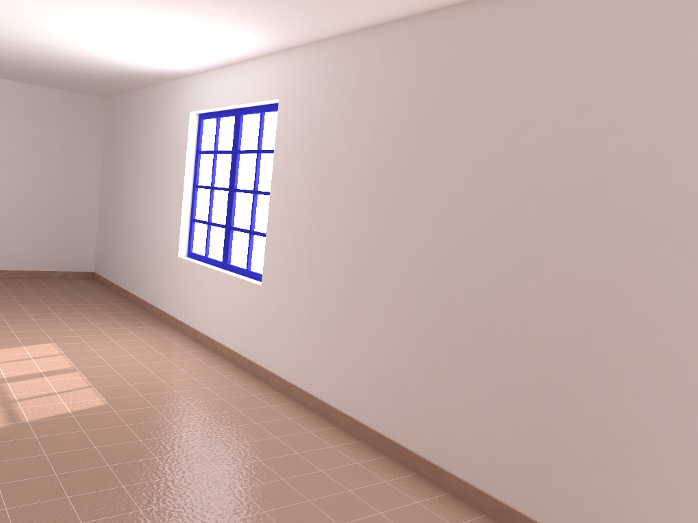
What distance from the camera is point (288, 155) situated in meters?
4.47

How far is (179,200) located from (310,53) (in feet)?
8.09

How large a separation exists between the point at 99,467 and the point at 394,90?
256 centimetres

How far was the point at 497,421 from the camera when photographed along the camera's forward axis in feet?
9.47

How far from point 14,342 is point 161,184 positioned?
2.27 m

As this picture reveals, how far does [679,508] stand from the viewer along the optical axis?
2222 mm

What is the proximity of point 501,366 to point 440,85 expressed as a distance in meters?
1.51

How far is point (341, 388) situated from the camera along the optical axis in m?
3.87

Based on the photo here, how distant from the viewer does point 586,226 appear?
2.55 m

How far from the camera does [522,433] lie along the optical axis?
277 cm

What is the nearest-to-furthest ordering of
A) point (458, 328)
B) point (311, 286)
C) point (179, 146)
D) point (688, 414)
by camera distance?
1. point (688, 414)
2. point (458, 328)
3. point (311, 286)
4. point (179, 146)

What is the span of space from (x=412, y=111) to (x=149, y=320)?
4010mm

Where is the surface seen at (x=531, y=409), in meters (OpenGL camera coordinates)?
(0.82, -0.67, -2.74)

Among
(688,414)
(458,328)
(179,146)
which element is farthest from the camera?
(179,146)

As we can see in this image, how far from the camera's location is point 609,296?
2.46 m

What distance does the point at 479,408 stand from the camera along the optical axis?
2.98m

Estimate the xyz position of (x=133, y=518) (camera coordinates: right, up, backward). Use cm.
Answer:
(-90, -108, -255)

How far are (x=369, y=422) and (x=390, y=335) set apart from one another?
0.56 m

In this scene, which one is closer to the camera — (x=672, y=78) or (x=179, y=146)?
(x=672, y=78)

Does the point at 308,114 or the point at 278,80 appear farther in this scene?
the point at 278,80

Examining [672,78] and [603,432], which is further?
[603,432]

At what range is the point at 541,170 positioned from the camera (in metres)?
2.74

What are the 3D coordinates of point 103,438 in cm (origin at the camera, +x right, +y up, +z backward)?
(-134, -96, -330)
